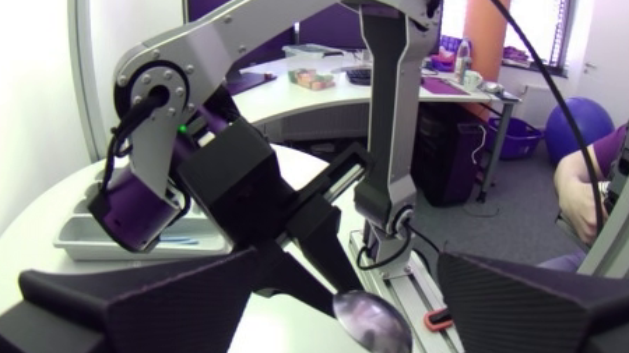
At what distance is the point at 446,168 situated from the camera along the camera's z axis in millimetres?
1722

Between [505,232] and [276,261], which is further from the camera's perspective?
[505,232]

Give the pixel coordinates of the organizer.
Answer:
(88,239)

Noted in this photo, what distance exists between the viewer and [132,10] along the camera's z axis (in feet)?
4.913

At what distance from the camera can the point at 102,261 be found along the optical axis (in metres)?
0.493

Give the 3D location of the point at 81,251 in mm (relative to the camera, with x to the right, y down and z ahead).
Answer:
(-442, 139, 466)

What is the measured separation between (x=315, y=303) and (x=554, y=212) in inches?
91.31

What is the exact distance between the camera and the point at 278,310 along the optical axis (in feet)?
1.447

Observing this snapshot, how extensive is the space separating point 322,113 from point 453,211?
1.186 m

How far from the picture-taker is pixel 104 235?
542 millimetres

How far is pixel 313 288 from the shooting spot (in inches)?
6.62

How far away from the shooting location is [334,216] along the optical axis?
0.182m

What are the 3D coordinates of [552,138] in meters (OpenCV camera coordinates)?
(1.973, -0.320, 2.086)

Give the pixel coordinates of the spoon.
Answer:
(373, 325)

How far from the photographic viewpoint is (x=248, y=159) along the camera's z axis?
144 mm

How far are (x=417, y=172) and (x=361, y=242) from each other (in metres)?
1.669

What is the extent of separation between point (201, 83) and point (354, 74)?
150.4 centimetres

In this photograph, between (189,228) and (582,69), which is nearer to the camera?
(189,228)

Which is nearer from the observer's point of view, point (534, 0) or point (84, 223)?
point (84, 223)
